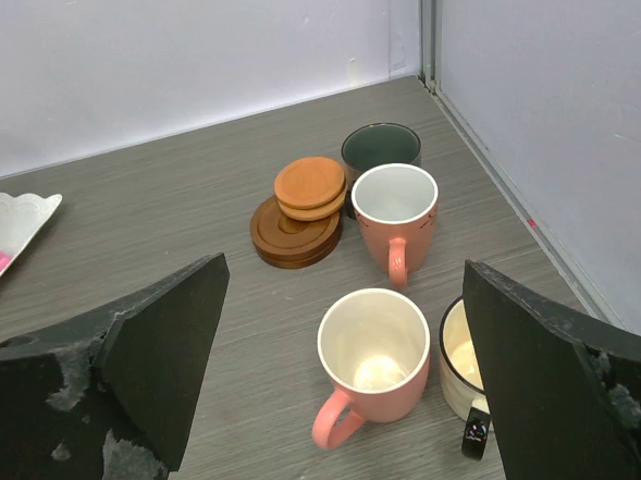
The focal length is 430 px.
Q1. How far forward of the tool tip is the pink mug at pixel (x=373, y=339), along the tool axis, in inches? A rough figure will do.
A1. 3

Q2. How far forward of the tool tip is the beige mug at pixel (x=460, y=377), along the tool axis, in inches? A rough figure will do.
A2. 1

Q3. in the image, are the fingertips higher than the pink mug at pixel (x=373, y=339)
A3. Yes

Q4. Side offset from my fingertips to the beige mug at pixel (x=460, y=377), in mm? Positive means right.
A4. 83

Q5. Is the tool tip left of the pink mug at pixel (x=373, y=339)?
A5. Yes

